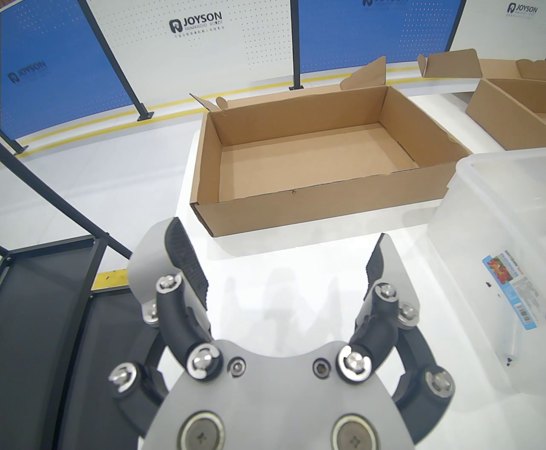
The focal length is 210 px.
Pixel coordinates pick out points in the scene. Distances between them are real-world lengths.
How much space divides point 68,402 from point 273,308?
890mm

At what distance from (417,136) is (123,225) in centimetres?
133.3

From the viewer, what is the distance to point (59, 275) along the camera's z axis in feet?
1.53

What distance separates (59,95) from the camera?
4.903 feet

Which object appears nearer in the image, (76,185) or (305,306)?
(305,306)

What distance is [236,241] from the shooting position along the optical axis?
0.831 ft

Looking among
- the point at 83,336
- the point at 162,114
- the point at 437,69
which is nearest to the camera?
the point at 437,69

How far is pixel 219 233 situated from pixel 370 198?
18.5 cm

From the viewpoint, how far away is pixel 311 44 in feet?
4.65

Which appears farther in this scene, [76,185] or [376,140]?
[76,185]

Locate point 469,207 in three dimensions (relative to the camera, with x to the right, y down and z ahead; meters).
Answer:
(0.173, -0.016, 0.165)

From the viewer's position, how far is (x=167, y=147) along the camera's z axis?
1.50 m

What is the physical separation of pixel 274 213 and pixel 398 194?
0.15 meters

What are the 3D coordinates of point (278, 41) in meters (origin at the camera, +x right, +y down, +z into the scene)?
(0.074, -1.316, 1.390)

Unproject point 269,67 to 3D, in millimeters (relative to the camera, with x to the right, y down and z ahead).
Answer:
(15, -1223, 1537)

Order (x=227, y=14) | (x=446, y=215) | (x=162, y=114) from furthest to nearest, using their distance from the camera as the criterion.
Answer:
1. (x=162, y=114)
2. (x=227, y=14)
3. (x=446, y=215)

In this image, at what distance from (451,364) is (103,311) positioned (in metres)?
1.04

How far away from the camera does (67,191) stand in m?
1.34

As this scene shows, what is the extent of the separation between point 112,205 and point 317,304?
1.44 metres

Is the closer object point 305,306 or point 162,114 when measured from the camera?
point 305,306

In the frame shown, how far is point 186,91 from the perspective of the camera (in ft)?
5.28

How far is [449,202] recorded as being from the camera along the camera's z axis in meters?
0.19

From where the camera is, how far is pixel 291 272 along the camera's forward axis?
0.22 metres
